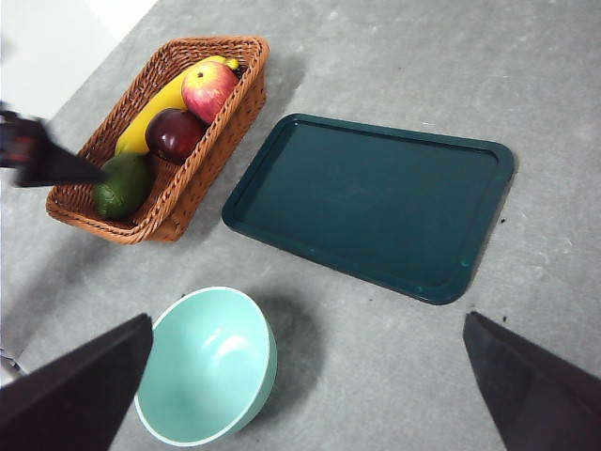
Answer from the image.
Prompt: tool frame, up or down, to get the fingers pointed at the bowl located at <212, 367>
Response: down

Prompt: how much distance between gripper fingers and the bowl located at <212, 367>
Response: 11.4 inches

